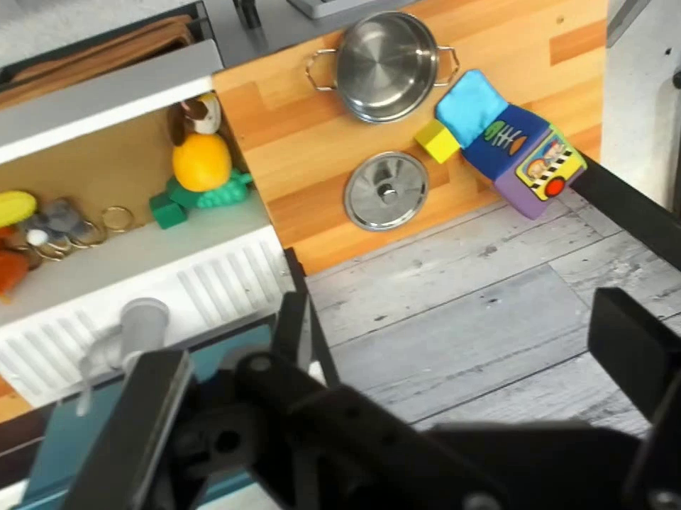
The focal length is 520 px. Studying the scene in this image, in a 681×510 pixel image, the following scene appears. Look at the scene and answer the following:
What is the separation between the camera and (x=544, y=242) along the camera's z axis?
57.1 cm

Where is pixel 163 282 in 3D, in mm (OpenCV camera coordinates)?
(-183, 29, 553)

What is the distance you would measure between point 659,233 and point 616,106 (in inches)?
36.70

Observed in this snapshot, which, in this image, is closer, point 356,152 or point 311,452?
point 311,452

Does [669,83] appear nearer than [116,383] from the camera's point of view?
No

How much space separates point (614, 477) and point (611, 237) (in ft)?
1.77

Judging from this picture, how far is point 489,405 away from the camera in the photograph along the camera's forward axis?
1.477ft

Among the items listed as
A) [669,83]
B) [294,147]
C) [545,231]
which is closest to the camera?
[294,147]

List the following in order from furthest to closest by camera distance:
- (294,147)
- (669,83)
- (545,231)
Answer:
(669,83) > (545,231) > (294,147)

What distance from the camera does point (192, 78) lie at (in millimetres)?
478

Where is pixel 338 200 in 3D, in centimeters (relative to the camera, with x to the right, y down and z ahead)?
(-0.1, -5.8, 54.7)

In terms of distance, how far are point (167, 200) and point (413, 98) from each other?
0.960 feet

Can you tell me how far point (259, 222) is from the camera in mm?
570

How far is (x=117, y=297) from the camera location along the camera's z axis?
552 mm

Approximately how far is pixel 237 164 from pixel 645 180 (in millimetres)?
1301

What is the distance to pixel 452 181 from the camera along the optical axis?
0.57m

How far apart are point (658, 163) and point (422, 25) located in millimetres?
1253

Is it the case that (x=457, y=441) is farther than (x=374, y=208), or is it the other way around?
(x=374, y=208)

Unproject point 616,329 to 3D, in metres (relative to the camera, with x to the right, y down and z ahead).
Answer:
(0.078, 0.021, 0.143)

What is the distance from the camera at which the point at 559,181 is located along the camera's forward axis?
51.8cm

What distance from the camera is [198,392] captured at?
0.11m

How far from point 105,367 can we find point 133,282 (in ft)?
0.29

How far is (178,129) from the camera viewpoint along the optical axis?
0.53 metres
